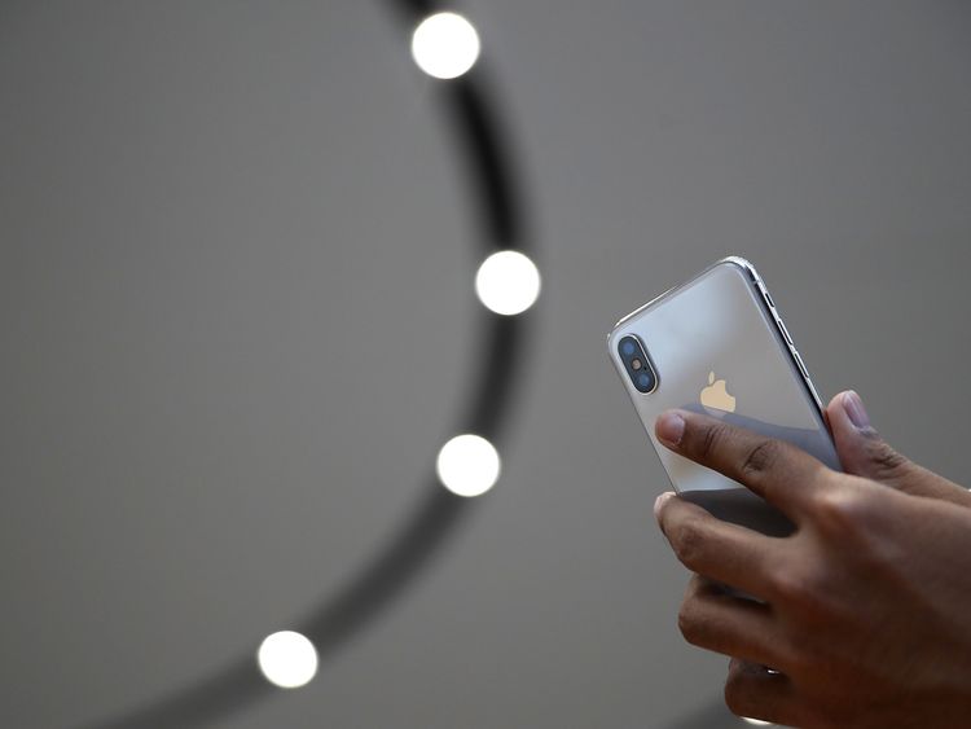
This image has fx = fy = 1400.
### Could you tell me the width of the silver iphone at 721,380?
Just about 7.3 cm.

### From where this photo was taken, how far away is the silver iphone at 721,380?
The camera is 60.1 cm from the silver iphone at 721,380.

